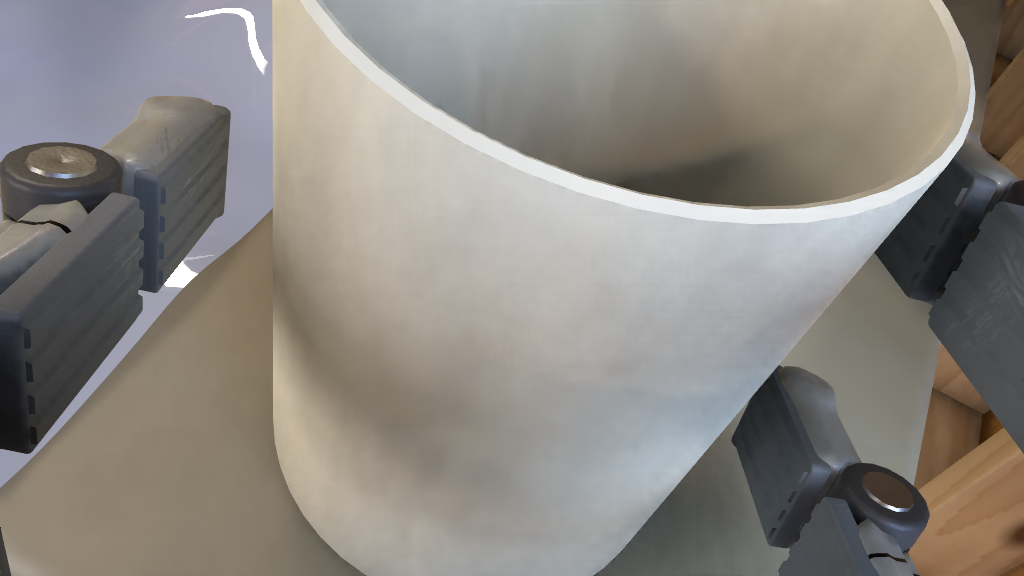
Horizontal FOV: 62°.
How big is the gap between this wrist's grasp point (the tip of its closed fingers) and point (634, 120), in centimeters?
3.4

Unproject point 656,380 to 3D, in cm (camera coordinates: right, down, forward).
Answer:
(1.6, 1.0, 9.4)

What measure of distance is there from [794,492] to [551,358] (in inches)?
3.07

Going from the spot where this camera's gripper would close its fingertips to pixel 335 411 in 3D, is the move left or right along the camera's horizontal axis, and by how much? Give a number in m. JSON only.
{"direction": "left", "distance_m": 0.026}

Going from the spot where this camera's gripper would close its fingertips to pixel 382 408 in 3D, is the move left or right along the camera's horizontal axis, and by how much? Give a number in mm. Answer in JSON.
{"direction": "left", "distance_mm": 19}

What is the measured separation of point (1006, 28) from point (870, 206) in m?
1.516

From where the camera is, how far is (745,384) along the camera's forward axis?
0.105 metres

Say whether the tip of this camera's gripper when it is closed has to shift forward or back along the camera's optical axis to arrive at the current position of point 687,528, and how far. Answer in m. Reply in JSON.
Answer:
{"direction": "forward", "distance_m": 0.031}

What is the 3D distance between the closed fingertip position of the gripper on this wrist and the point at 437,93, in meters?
0.034

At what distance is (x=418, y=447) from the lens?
11.2 centimetres

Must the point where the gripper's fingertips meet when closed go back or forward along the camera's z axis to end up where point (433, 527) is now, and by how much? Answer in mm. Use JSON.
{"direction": "back", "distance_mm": 19}

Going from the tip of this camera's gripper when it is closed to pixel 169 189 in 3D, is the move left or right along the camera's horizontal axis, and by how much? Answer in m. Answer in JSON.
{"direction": "left", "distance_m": 0.051}

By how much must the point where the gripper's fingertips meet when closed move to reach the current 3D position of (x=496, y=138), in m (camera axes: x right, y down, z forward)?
(-0.005, -0.023, 0.021)

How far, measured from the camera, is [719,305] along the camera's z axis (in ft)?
0.274

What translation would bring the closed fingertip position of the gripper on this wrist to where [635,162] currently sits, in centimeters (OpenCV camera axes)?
(2.2, -1.8, 1.7)

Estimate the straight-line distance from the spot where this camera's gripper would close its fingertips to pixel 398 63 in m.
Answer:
0.038

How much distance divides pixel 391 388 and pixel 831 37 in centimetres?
7.9

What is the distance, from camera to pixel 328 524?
14.7 cm

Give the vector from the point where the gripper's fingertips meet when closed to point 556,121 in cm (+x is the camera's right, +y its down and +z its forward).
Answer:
(0.6, -2.6, 1.7)

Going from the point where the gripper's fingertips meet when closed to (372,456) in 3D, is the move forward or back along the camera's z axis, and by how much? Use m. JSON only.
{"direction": "back", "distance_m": 0.027}
